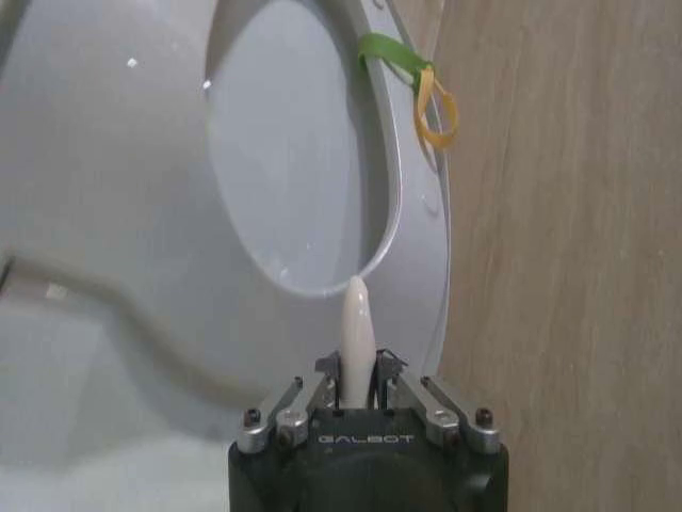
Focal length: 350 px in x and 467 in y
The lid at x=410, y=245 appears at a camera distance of 0.364m.
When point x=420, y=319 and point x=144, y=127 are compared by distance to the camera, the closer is point x=144, y=127.
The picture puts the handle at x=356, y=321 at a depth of 0.194m.
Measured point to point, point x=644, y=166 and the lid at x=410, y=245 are 0.462m apart.
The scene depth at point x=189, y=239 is 0.232m.
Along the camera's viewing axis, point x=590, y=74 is 0.655m out.
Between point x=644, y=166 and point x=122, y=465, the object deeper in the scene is point x=644, y=166.
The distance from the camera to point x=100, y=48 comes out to 0.198m.
